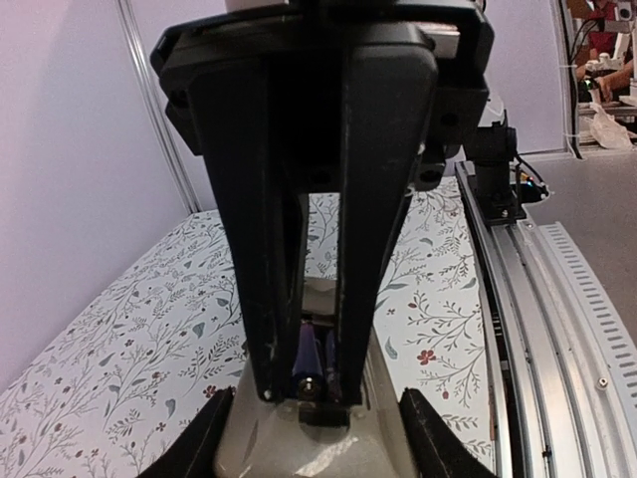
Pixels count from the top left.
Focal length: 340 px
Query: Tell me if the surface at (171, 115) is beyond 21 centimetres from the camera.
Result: No
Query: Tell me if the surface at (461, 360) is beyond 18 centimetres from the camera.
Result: Yes
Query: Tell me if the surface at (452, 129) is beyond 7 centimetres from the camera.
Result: Yes
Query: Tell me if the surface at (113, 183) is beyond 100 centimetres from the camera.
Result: No
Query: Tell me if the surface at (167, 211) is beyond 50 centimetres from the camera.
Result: Yes
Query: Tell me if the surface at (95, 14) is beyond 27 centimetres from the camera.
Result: Yes
